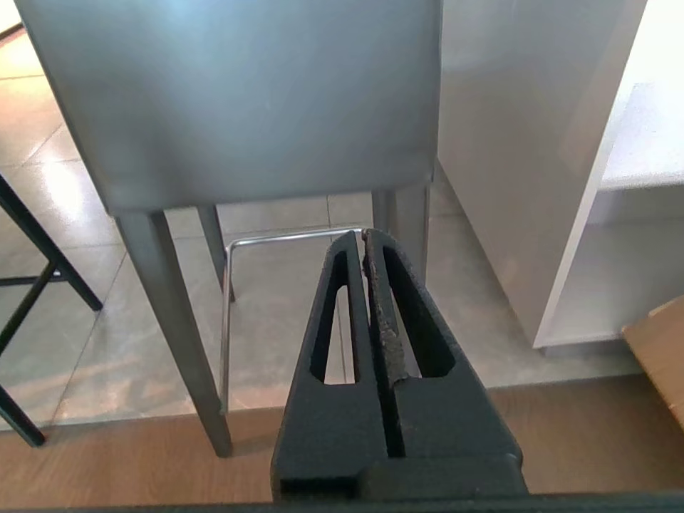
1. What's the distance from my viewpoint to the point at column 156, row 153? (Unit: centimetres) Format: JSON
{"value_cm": 47.1}
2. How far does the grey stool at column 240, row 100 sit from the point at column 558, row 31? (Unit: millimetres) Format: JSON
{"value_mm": 507}
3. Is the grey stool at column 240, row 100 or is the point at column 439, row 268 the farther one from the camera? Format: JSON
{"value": "point at column 439, row 268"}
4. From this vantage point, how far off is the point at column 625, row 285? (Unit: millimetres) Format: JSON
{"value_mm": 940}
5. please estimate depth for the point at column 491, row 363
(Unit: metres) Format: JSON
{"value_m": 0.964}
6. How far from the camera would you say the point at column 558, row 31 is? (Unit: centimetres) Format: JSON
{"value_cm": 67.4}
